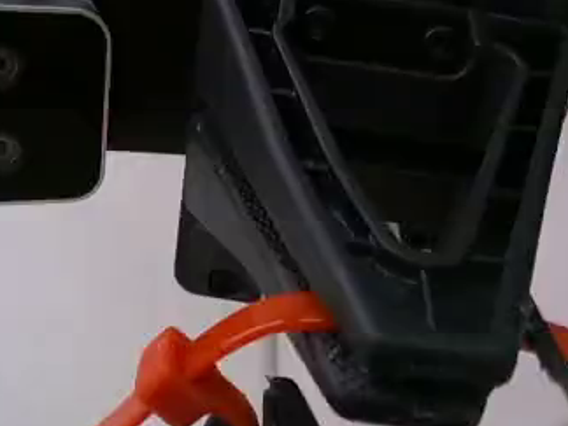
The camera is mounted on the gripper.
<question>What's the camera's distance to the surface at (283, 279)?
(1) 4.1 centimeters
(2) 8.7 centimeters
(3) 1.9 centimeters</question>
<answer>2</answer>
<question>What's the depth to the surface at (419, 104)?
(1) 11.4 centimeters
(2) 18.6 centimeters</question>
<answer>1</answer>
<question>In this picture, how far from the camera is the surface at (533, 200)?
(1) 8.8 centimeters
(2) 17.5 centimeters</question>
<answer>1</answer>
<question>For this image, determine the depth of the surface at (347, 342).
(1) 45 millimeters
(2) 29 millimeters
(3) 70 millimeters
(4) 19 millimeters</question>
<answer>3</answer>
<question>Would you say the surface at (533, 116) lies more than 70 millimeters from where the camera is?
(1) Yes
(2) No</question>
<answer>1</answer>
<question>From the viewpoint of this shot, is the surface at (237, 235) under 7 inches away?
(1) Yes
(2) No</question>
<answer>1</answer>
